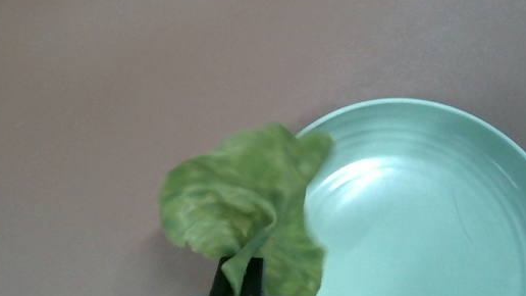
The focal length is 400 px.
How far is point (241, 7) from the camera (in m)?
0.290
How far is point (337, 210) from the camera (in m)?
0.241
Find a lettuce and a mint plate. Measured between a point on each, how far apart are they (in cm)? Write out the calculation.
Lettuce: at (243, 211), depth ≈ 16.0 cm
Mint plate: at (445, 231), depth ≈ 23.7 cm
Gap across the image ≈ 12.1 cm
Depth gap = 23.7 − 16.0 = 7.7 cm
Distance = √(gap across the image² + depth gap²) = √(12.1² + 7.7²) = 14.3 cm
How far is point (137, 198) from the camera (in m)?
0.252
